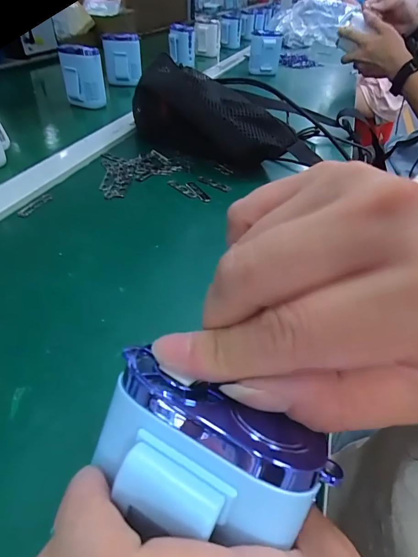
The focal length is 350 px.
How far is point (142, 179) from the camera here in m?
0.39

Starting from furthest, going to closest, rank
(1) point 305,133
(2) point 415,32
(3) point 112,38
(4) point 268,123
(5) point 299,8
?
(5) point 299,8, (2) point 415,32, (3) point 112,38, (1) point 305,133, (4) point 268,123

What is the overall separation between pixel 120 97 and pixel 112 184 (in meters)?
0.43

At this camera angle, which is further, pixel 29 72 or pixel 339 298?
pixel 29 72

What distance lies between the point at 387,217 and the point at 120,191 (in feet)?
1.04

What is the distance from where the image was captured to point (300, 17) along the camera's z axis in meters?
1.14

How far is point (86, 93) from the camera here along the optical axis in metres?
0.56

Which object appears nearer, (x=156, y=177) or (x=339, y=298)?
(x=339, y=298)

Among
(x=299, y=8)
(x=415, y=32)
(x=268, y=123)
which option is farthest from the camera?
(x=299, y=8)

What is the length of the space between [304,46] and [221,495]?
1.36m

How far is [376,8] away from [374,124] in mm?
1011

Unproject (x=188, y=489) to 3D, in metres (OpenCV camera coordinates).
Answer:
(-0.005, 0.054, 0.088)

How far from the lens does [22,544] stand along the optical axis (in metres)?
0.58

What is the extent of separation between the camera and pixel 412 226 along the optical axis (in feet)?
0.28

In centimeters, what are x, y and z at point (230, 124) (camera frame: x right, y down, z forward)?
(2.3, -16.6, 37.2)

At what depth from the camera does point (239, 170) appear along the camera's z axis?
0.41m

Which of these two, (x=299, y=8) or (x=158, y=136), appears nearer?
(x=158, y=136)

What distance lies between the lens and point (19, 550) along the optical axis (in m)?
0.57

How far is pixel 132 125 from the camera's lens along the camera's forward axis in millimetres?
505

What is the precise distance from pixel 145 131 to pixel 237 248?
0.39 meters

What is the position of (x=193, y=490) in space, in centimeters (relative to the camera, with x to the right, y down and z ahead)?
(-0.4, 5.4, 8.8)

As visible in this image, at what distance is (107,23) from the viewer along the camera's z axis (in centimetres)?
96.9
